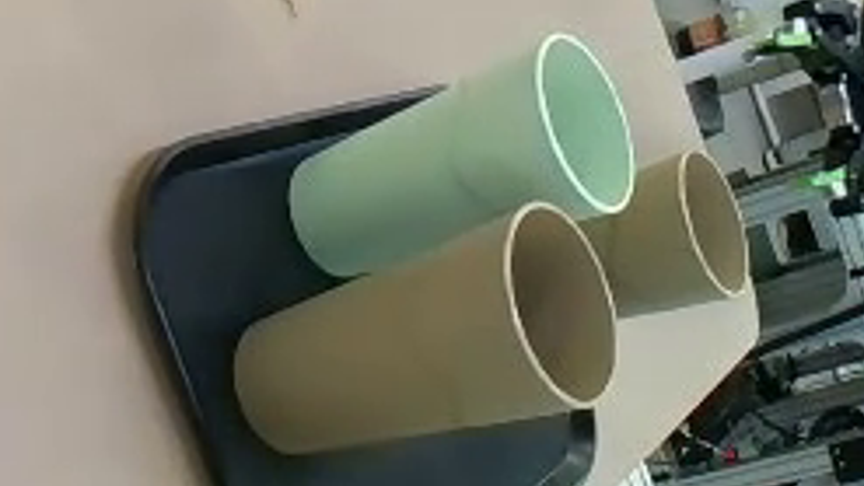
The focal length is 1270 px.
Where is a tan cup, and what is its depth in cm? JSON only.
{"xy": [487, 330], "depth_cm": 48.7}
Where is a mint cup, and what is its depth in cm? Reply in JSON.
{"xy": [533, 134], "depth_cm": 55.4}
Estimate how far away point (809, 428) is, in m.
2.890
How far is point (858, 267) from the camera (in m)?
2.733
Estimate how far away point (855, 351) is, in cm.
285.8
